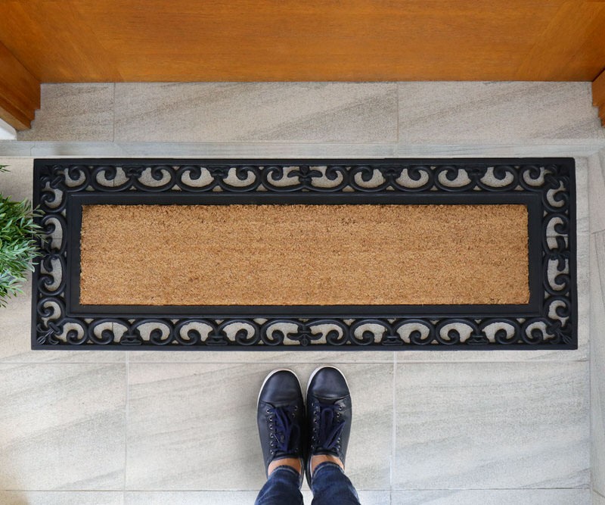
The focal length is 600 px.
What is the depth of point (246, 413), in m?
1.331
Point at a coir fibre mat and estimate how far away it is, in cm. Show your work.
Pixel: (304, 256)
Edges: (83, 256), (525, 253)
Apparent size = sqrt((525 - 83)**2 + (256 - 253)**2) = 442 px
Actual size ~ 97.5 cm
Distance = focal length * actual size / apparent size = 600 * 97.5 / 442 = 132.4 cm
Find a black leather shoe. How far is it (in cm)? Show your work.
Pixel: (327, 415)
Edges: (309, 484), (329, 366)
Apparent size = sqrt((329 - 309)**2 + (484 - 366)**2) = 120 px
Actual size ~ 26.2 cm
Distance = focal length * actual size / apparent size = 600 * 26.2 / 120 = 131.0 cm
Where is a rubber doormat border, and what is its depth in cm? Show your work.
Pixel: (308, 321)
Edges: (39, 260), (572, 253)
Apparent size = sqrt((572 - 39)**2 + (260 - 253)**2) = 533 px
Actual size ~ 117.9 cm
Distance = focal length * actual size / apparent size = 600 * 117.9 / 533 = 132.7 cm
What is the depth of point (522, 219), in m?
1.319
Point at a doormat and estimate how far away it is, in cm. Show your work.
Pixel: (304, 257)
Edges: (39, 260), (572, 253)
Apparent size = sqrt((572 - 39)**2 + (260 - 253)**2) = 533 px
Actual size ~ 117.8 cm
Distance = focal length * actual size / apparent size = 600 * 117.8 / 533 = 132.6 cm
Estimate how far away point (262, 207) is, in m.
1.320
